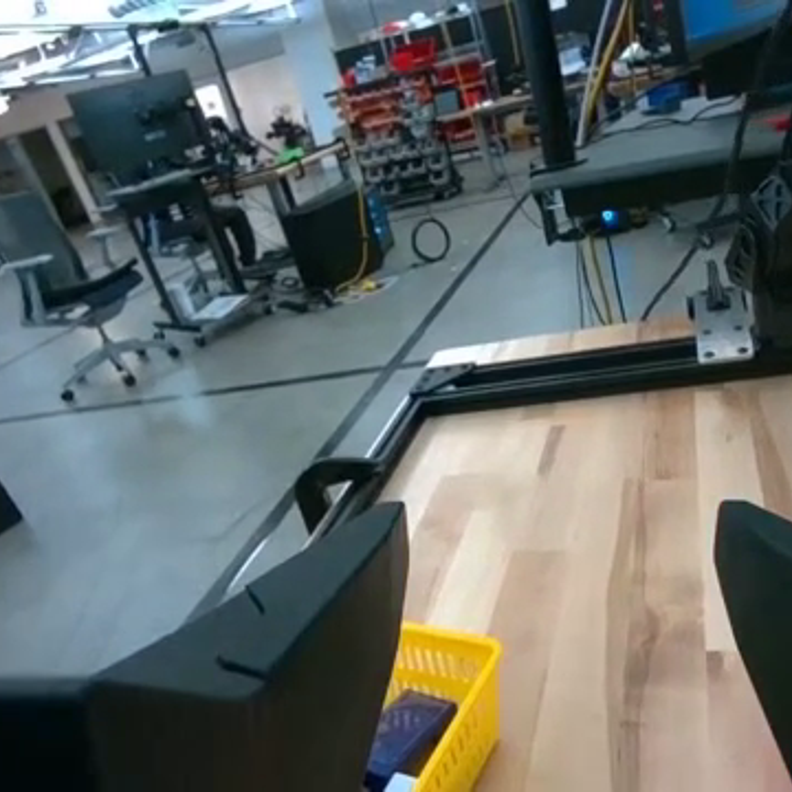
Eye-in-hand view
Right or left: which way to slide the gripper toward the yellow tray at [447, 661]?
left
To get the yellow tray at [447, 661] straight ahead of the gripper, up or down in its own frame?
down
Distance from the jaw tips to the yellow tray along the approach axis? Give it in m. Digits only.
0.206
